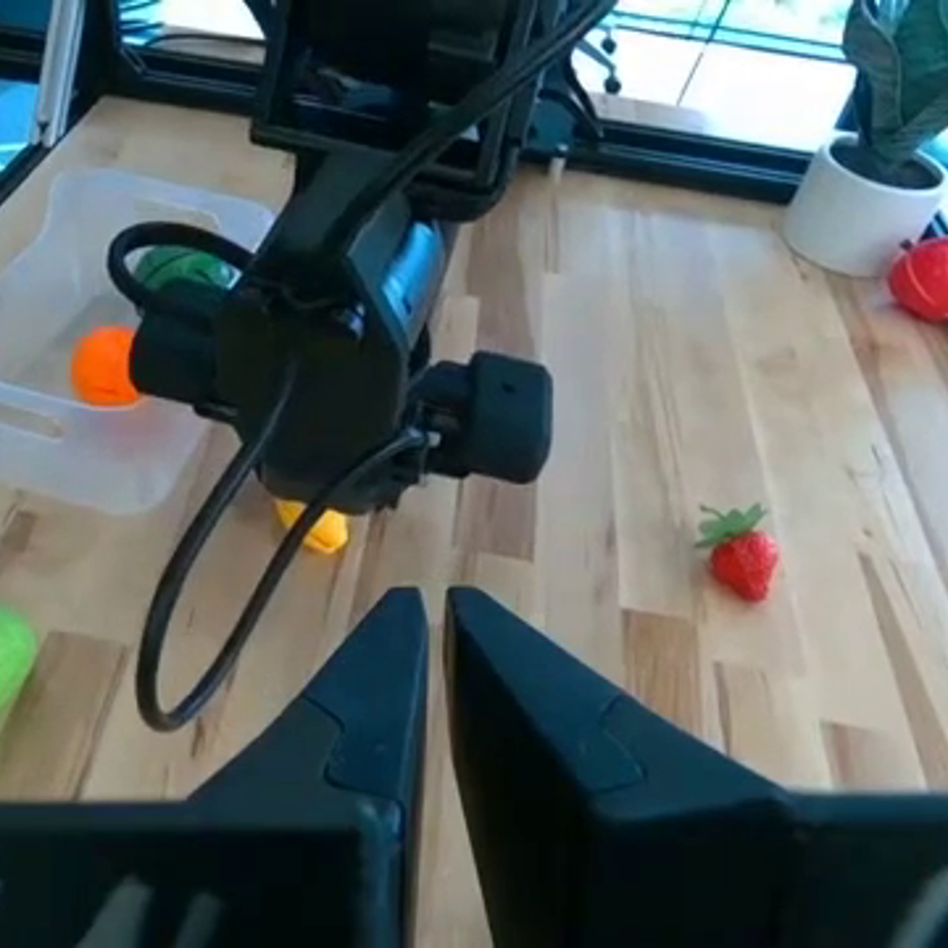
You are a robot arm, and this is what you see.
side offset from the fingertips to the strawberry = 186 mm to the right
forward reach from the fingertips to the strawberry = 297 mm
